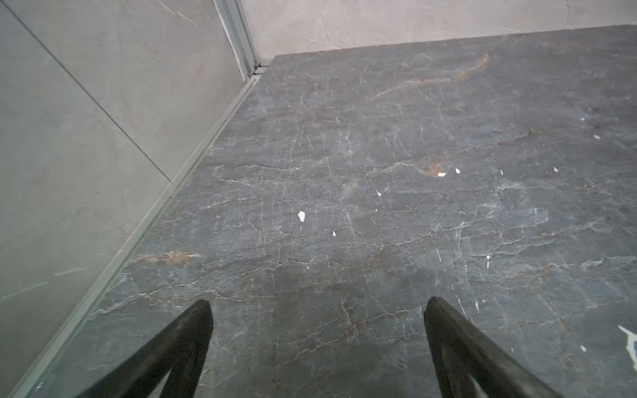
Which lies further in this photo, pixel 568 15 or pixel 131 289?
pixel 568 15

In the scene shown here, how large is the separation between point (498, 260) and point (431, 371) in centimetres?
8.2

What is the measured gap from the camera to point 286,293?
16.1 centimetres

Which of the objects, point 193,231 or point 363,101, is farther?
point 363,101

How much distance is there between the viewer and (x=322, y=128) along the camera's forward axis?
0.27 metres

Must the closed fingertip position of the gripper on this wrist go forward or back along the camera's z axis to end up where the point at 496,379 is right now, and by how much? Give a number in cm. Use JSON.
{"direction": "back", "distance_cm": 3.6}

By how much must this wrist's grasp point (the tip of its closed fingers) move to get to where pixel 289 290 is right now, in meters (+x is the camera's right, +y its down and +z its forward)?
(-0.020, 0.018, 0.068)

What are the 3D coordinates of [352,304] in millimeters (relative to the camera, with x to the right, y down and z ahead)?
(23, 73, 149)

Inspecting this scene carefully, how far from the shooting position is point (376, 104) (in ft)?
0.92

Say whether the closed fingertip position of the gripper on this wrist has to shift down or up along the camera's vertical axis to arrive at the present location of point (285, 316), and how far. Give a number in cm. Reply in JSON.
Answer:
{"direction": "down", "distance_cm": 3.1}

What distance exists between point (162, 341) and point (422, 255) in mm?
154

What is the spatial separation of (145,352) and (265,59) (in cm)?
50.4

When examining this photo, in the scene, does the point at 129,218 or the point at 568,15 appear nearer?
the point at 129,218

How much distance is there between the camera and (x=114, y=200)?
0.26 meters

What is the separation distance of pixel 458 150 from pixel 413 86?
120mm

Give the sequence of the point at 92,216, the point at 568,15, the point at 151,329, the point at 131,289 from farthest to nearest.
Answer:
the point at 568,15 → the point at 92,216 → the point at 131,289 → the point at 151,329

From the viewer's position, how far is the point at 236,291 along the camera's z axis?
0.551 feet

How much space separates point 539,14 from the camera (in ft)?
1.06

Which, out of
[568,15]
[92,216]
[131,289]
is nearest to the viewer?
[131,289]

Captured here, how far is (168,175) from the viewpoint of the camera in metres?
0.32

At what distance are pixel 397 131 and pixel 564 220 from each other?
147 mm

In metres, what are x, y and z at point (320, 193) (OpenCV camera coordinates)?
(0.003, 0.005, 0.210)

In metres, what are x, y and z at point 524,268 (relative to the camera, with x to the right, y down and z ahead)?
(0.135, 0.049, 0.145)

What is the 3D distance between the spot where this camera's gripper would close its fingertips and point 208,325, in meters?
0.05

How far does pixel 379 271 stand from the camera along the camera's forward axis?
0.16 m

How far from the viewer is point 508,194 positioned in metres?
0.18

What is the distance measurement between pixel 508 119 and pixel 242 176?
0.924 ft
